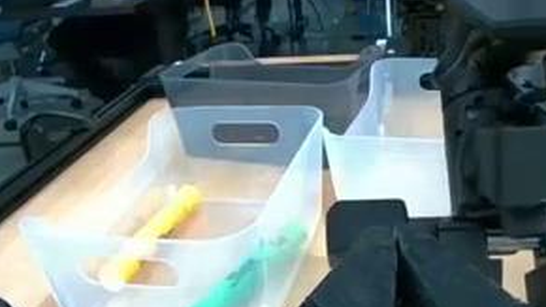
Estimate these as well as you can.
Does the spot at pixel [283, 87] or the spot at pixel [44, 300] sit farther from the camera?
Answer:
The spot at pixel [283, 87].
Does the spot at pixel [213, 206] or the spot at pixel [482, 68] sit farther from the camera?
Answer:
The spot at pixel [213, 206].
Does the spot at pixel [443, 236] or the spot at pixel [123, 168] sit farther from the camera?
Answer:
The spot at pixel [123, 168].
What's the distance between the spot at pixel [123, 168] and the spot at pixel [283, 87] in mm?
Answer:
182 mm.
Give the depth of the spot at pixel [48, 157] relative to the camera. (in mm)
Answer:
613 mm.
Distance between the spot at pixel [443, 236] and the spot at pixel [482, 68] please
(in mm)
Answer:
86 mm.
Could you tell me how far apart the spot at pixel [44, 300] and the spot at pixel [48, 157] really are in mm?
Answer:
227 mm.
